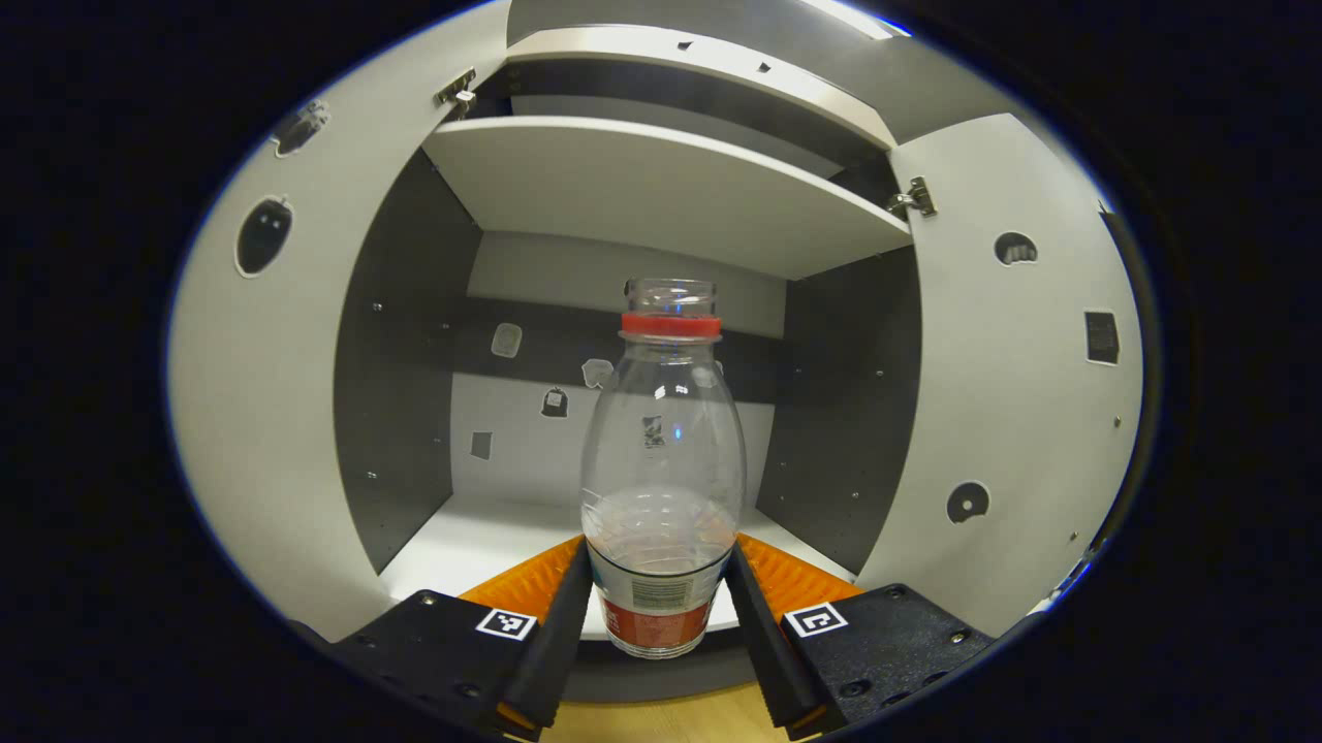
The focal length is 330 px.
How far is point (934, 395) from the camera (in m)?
0.224
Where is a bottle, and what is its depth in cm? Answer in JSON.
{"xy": [663, 447], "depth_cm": 9.2}
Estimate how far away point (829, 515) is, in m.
0.343
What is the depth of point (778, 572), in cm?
9.6
